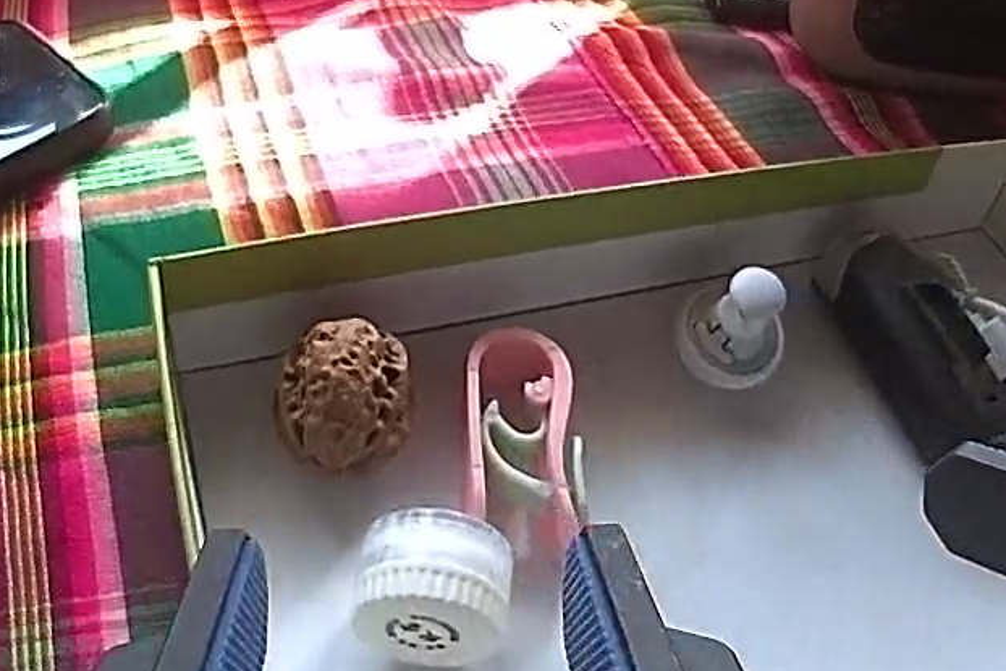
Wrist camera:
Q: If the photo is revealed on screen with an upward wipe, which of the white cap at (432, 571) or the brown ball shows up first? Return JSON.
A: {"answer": "the white cap"}
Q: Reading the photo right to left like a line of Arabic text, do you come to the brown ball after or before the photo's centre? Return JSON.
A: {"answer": "after"}
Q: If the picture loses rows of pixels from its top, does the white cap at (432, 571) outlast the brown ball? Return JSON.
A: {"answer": "yes"}
